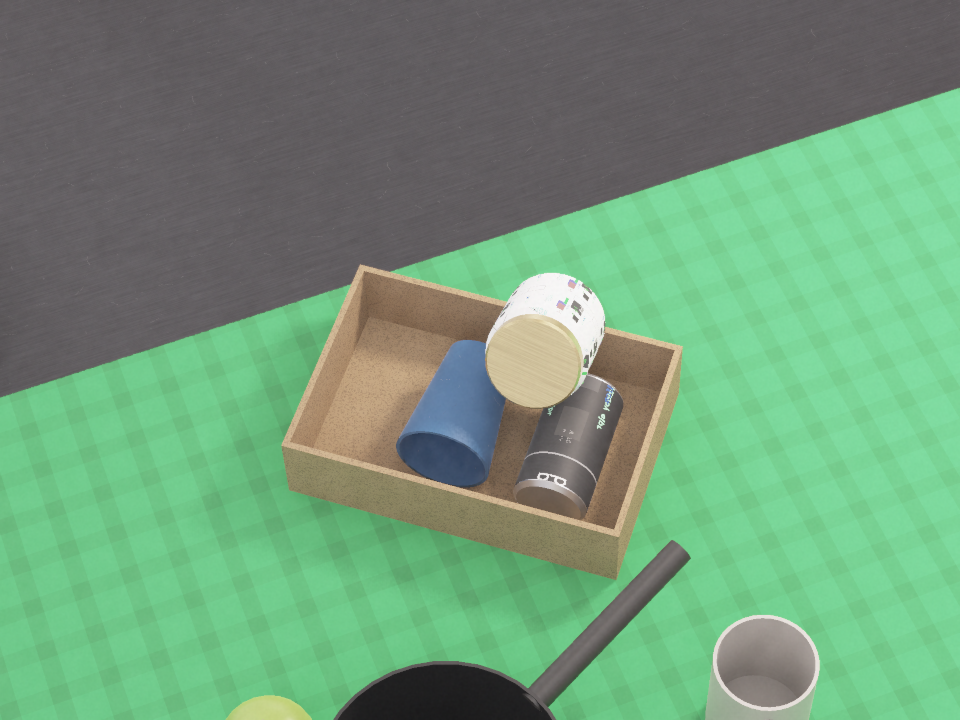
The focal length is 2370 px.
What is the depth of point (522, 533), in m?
2.016
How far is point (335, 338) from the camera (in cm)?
208.9
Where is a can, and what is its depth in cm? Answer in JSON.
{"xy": [570, 450], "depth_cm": 202.5}
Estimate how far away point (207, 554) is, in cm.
205.4
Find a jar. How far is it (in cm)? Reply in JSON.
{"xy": [544, 340], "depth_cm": 197.2}
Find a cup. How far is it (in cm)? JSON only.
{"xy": [455, 421], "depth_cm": 202.4}
